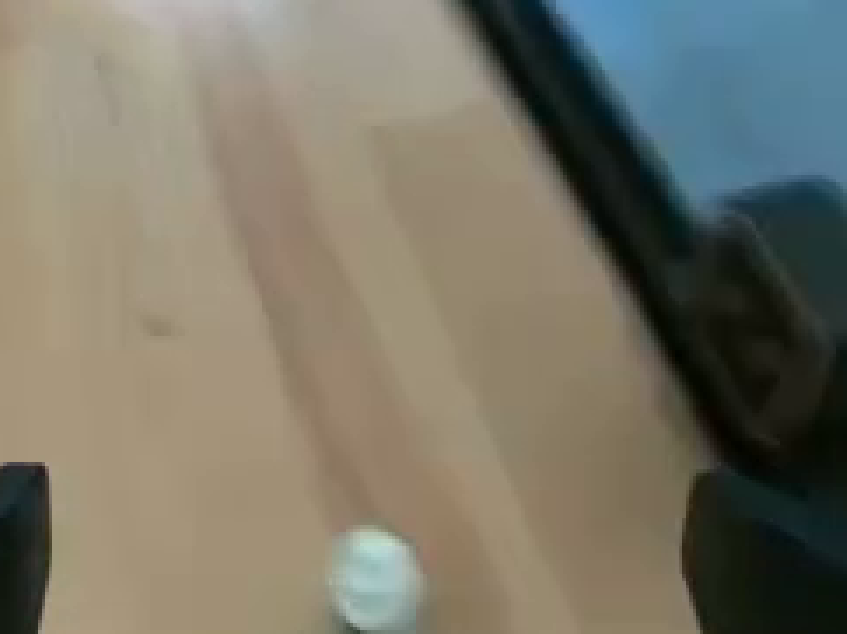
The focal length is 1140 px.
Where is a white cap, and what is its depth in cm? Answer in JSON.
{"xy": [376, 583], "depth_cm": 22.8}
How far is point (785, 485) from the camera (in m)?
0.266
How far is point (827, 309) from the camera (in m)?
0.232
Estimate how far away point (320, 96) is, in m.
0.375
